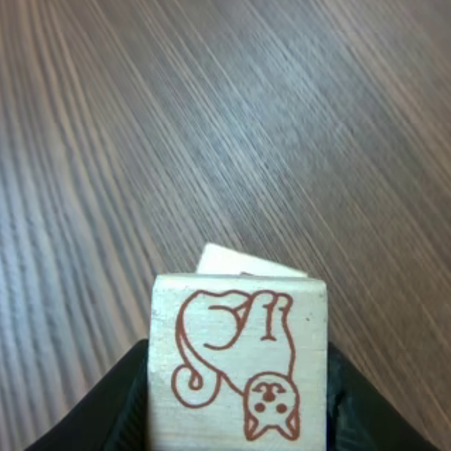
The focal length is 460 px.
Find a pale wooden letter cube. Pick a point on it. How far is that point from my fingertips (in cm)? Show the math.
Where the fingertips would meet: at (236, 363), depth ≈ 9.5 cm
Pale wooden letter cube: at (236, 352), depth ≈ 8.2 cm
Forward = object depth − fingertip depth = 8.2 − 9.5 = -1.3 cm
Right of the fingertips ≈ 0.0 cm
Down from the fingertips ≈ -0.7 cm
Distance = √(forward² + right² + down²) = √((-1.3)² + 0.0² + (-0.7)²) = 1.5 cm
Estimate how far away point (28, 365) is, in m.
0.186
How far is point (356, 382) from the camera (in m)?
0.073
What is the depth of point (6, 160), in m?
0.221
